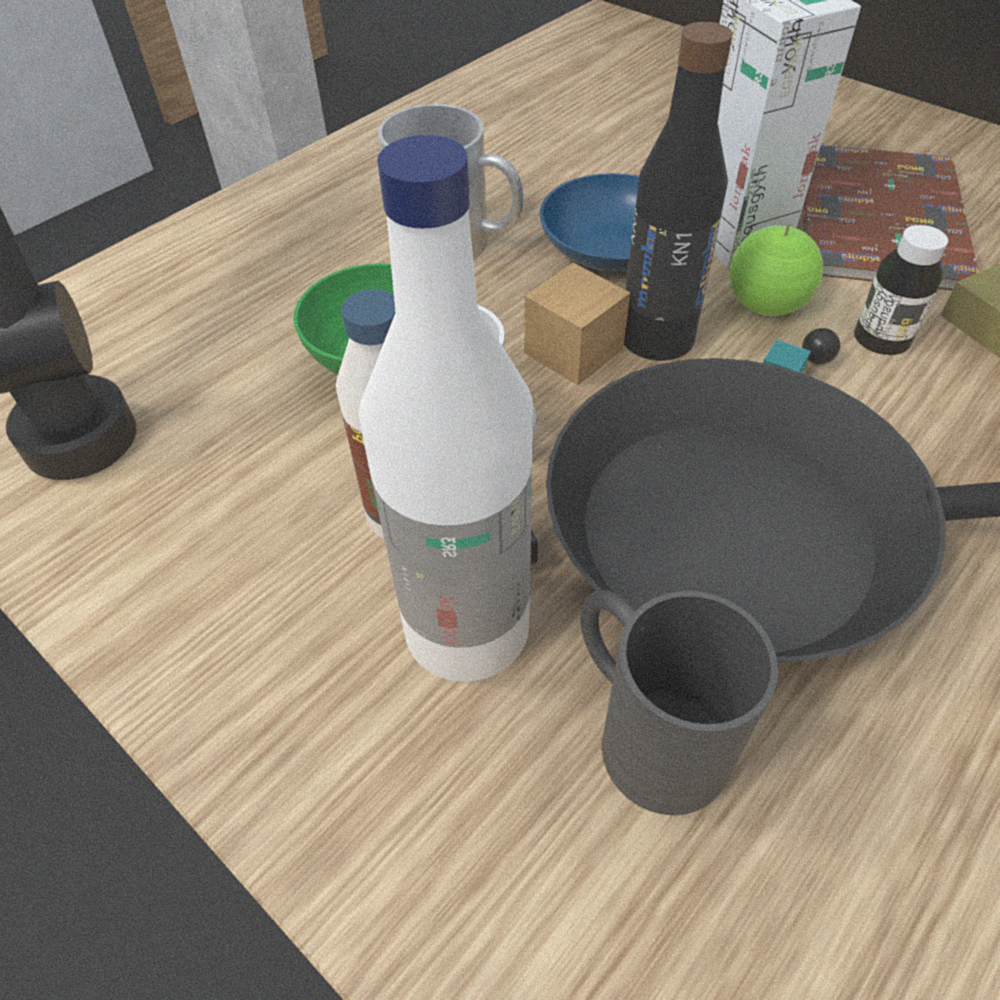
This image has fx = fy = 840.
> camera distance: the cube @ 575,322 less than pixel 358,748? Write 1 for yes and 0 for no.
0
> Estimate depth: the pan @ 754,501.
About 22in.
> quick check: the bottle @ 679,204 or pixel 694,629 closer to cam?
Pixel 694,629 is closest.
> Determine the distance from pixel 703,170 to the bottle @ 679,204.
About 1in.
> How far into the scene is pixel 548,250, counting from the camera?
30in or so.
